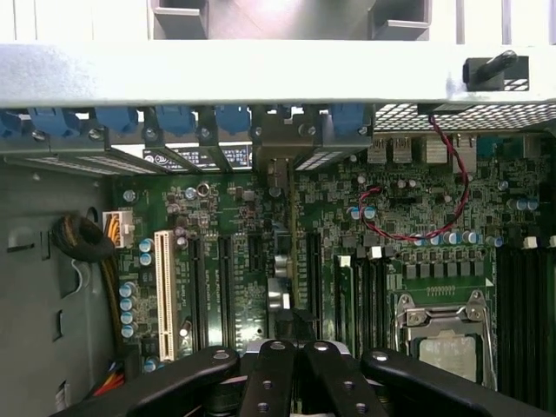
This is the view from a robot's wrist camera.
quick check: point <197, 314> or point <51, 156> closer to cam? point <51, 156>
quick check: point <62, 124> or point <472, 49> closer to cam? point <472, 49>
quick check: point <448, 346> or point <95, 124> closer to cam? point <95, 124>
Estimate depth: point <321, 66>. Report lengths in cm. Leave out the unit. 9.1
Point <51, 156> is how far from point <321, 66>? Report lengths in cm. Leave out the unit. 11.6
